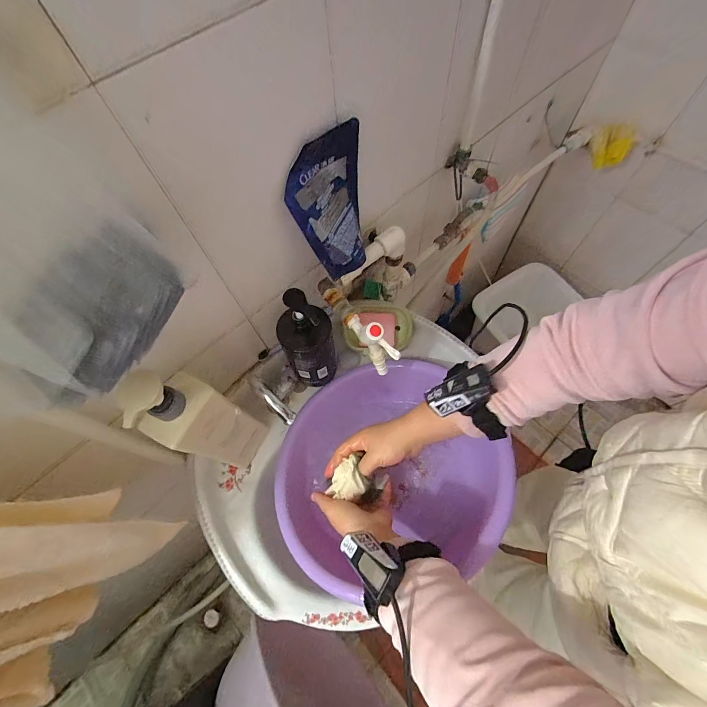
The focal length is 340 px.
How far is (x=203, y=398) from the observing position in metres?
0.398

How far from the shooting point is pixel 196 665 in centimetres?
106.1

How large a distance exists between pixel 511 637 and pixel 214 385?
19.03 inches

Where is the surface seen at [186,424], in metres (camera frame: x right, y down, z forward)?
(-0.190, 0.081, 0.389)

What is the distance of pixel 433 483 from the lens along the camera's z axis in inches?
21.89

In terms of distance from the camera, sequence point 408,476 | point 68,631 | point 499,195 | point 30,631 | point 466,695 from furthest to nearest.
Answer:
point 499,195, point 408,476, point 68,631, point 30,631, point 466,695

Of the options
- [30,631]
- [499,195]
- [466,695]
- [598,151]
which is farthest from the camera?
[598,151]

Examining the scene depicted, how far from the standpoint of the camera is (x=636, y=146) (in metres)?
0.816

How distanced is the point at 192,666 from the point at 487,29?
5.811ft

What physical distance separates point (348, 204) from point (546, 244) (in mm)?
953

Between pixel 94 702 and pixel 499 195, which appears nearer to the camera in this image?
pixel 499 195

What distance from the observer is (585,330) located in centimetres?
30.9

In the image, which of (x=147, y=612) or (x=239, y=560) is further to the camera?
(x=147, y=612)

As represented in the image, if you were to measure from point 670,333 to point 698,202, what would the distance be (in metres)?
0.893

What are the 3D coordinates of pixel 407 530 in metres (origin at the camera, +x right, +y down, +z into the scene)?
(0.084, 0.275, 0.532)

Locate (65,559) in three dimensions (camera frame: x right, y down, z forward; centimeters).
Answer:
(-27.7, 19.8, 32.8)

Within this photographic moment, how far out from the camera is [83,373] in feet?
0.809

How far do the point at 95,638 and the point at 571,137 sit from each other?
187.1 centimetres

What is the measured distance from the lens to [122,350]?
10.01 inches

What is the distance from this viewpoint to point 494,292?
43.55 inches

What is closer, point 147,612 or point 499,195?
point 499,195

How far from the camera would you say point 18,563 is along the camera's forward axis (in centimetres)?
28.7

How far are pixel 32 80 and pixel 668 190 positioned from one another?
1148mm
